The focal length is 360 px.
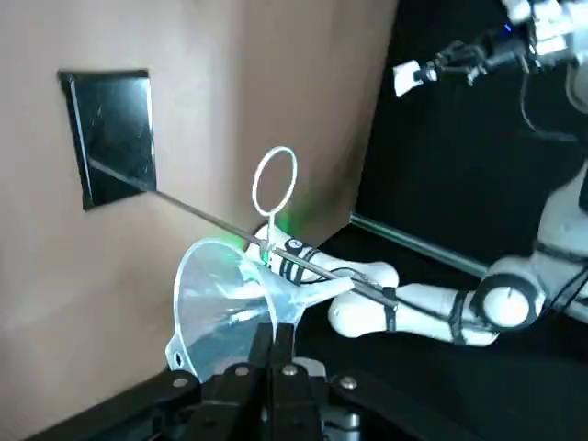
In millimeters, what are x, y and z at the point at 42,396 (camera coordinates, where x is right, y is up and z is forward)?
(-451, -305, 630)

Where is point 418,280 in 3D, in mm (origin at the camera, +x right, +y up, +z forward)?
(444, -200, 1288)

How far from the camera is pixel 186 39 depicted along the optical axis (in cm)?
60.7

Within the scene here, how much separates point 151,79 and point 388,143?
101.2cm

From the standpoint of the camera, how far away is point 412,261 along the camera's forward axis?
1.39 m

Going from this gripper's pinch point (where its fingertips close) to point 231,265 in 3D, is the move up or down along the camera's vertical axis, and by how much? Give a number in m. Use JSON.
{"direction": "up", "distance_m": 0.025}

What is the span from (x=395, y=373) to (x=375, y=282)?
10.58 inches

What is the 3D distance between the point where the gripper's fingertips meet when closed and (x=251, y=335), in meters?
0.08

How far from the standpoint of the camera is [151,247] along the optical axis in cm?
71.2

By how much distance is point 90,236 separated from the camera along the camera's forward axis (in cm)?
59.4

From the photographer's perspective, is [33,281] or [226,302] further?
[33,281]

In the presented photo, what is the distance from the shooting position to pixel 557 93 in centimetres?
105.8

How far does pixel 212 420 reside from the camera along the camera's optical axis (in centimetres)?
7.9

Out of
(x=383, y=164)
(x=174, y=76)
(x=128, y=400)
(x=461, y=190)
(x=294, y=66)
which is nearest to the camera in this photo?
(x=128, y=400)

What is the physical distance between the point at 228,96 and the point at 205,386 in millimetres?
714

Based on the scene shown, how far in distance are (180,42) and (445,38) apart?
948mm

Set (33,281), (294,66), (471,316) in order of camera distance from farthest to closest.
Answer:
(294,66)
(471,316)
(33,281)

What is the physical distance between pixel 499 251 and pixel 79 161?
1.33 meters

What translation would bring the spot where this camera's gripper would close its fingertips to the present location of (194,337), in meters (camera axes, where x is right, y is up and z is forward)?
(-0.055, -0.019, 0.065)

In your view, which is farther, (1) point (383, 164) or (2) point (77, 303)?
(1) point (383, 164)

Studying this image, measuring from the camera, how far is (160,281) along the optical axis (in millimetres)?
768

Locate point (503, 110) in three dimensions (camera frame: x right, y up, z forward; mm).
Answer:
(674, 372, 1144)

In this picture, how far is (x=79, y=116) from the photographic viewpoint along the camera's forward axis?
0.50 metres

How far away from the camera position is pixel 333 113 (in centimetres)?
112.5

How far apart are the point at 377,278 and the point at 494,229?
0.67m

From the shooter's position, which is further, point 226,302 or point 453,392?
point 453,392

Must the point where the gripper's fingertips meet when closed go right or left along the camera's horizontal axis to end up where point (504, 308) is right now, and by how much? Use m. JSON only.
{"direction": "right", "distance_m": 0.384}
